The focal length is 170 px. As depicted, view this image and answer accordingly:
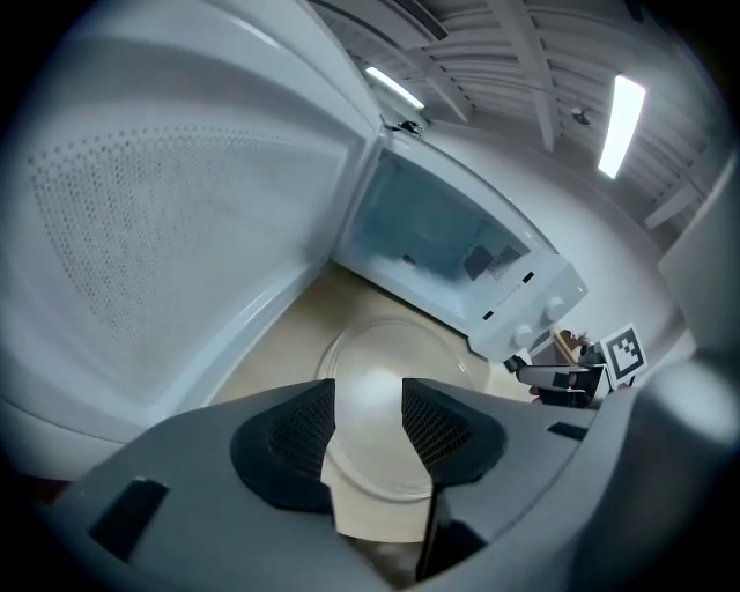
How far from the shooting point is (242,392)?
0.13 meters

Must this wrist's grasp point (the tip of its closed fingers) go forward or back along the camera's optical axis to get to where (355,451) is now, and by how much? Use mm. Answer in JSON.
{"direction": "forward", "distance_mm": 29}

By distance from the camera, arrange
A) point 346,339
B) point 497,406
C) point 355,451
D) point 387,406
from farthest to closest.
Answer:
point 346,339 > point 387,406 > point 355,451 > point 497,406

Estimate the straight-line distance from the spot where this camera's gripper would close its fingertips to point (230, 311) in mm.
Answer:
128

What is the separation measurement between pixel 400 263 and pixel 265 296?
0.30 m

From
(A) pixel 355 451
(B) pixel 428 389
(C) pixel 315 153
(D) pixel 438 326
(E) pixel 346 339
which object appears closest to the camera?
(B) pixel 428 389

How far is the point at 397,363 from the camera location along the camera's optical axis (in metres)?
0.24

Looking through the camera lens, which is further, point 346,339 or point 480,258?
point 480,258

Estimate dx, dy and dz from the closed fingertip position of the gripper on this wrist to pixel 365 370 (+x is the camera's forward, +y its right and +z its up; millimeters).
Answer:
(103, -14, -42)

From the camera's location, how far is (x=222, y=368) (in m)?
0.12

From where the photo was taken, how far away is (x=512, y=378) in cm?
34.7

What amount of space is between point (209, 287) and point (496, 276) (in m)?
0.39

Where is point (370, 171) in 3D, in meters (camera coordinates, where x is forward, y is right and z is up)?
(0.219, 0.000, 0.178)

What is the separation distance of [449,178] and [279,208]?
0.701ft

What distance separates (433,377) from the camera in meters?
0.25

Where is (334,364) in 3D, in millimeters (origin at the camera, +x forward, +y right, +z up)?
(200, -43, -83)

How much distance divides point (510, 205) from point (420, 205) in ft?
0.92

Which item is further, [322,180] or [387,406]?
[387,406]

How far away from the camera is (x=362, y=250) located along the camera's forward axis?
0.34 metres

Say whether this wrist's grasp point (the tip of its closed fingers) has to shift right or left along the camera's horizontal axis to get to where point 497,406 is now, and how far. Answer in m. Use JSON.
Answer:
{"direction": "right", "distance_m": 0.042}

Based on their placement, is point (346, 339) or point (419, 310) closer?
point (346, 339)

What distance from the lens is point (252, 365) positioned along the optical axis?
15.4cm

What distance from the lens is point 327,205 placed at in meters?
0.19

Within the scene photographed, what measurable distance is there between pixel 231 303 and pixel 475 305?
0.37 meters

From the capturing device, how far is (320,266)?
282 mm

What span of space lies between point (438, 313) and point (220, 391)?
0.35 meters

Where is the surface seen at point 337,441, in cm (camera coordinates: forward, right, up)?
(14.1, -3.3, -14.3)
